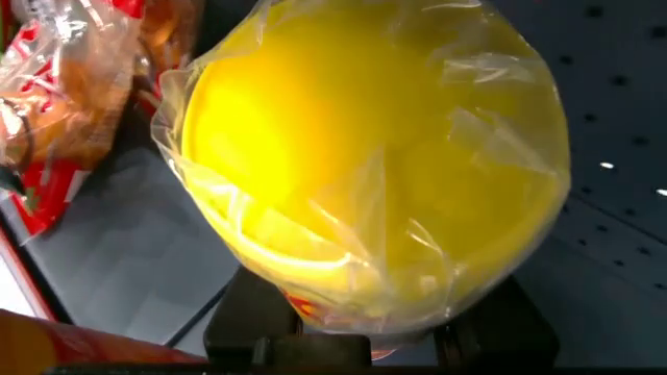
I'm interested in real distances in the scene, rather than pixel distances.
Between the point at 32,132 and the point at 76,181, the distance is 53 mm.
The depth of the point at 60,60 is 259 mm.
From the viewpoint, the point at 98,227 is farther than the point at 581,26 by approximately 132 mm.
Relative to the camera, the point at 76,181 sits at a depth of 308 mm.
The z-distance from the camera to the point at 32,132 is 272 mm.
